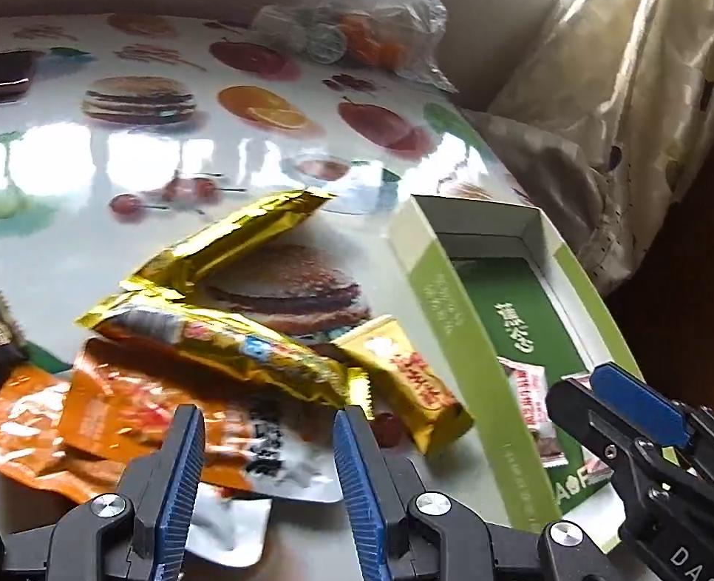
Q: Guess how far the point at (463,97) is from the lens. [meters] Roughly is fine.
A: around 0.76 meters
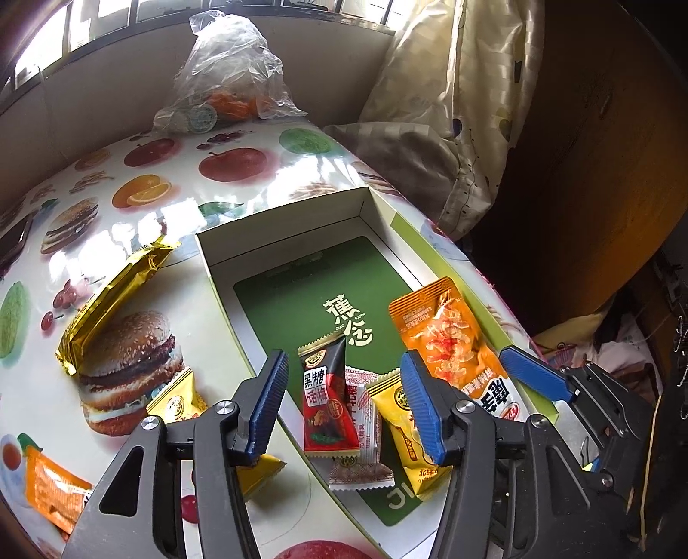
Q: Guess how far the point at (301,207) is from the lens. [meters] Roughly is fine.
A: around 0.19 meters
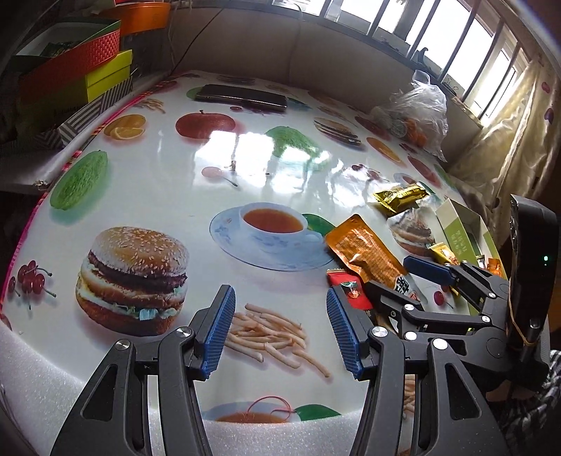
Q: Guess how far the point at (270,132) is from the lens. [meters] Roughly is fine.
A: around 0.28 meters
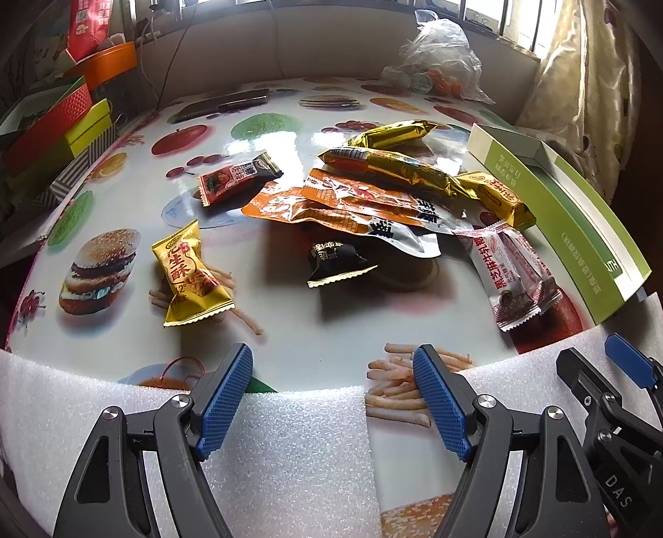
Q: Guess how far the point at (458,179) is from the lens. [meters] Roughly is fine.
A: around 0.20 meters
